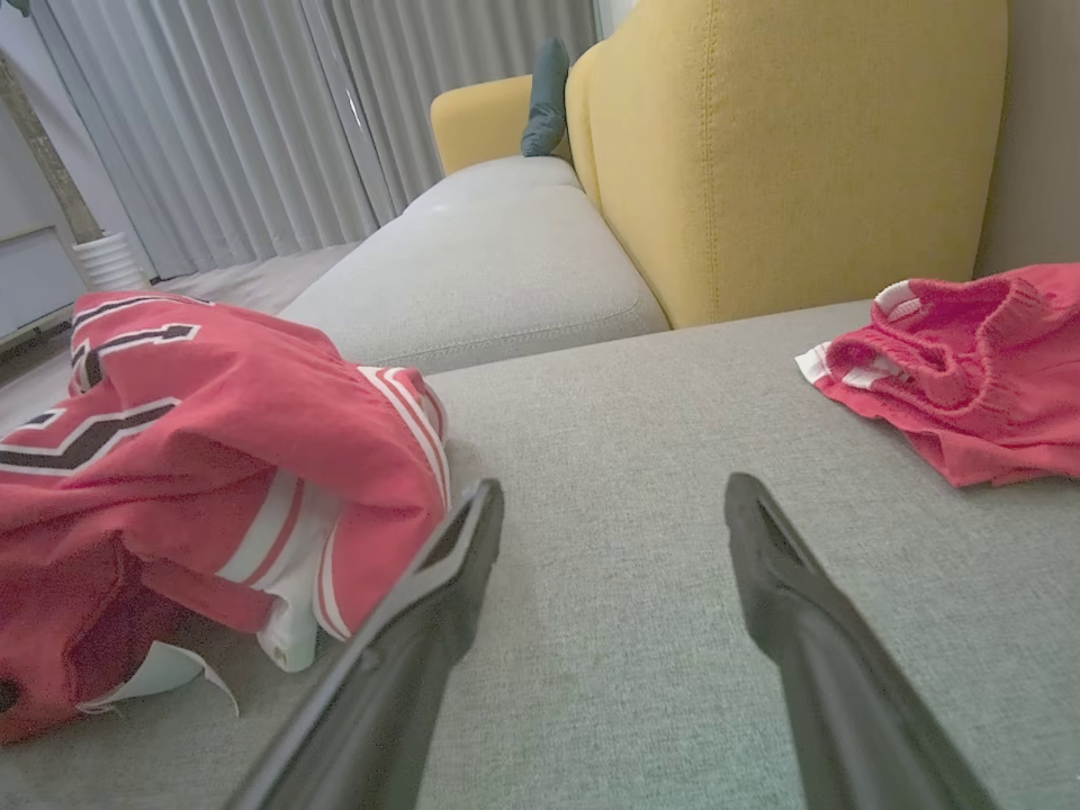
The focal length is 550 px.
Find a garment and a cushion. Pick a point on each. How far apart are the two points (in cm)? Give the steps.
Garment: at (179, 450), depth ≈ 15.6 cm
Cushion: at (546, 102), depth ≈ 214.9 cm
Gap across the image ≈ 136.4 cm
Depth gap = 214.9 − 15.6 = 199.3 cm
Distance = √(gap across the image² + depth gap²) = √(136.4² + 199.3²) = 241.5 cm
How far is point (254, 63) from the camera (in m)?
3.024
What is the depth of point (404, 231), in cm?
117.6
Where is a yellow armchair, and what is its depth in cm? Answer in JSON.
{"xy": [785, 147], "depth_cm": 48.9}
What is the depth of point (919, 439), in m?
0.249
